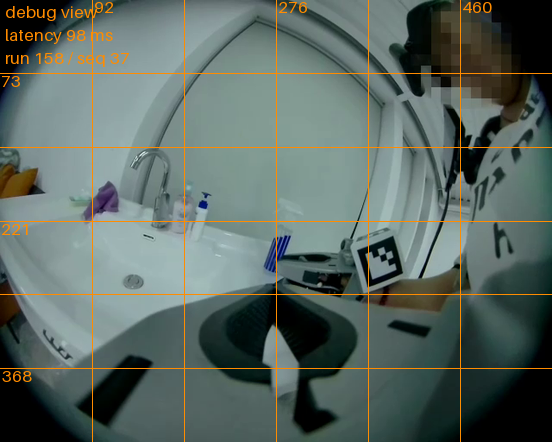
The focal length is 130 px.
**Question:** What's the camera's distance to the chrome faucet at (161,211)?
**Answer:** about 36.6 cm

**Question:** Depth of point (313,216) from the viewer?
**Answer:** about 87.9 cm

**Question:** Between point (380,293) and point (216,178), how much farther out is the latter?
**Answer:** about 48.7 cm

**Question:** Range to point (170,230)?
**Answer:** about 40.2 cm

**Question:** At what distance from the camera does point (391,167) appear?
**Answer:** about 85.2 cm

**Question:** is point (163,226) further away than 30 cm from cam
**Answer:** yep

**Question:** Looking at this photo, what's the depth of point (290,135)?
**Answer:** about 70.9 cm

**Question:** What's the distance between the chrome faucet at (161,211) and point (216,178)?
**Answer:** about 34.3 cm

